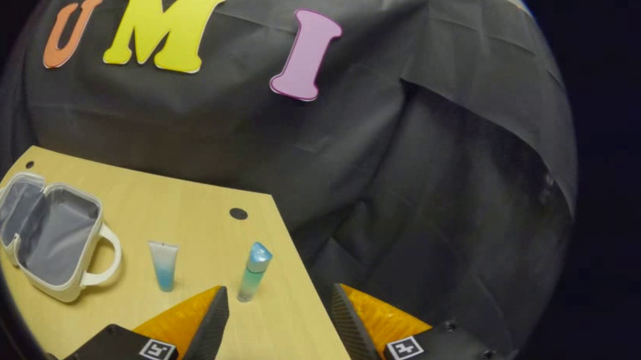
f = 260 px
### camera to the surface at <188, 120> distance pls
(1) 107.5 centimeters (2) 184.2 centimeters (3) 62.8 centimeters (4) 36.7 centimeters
3

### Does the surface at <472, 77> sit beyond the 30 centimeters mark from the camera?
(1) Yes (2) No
1

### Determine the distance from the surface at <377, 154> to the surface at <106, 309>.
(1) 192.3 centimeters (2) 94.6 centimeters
2

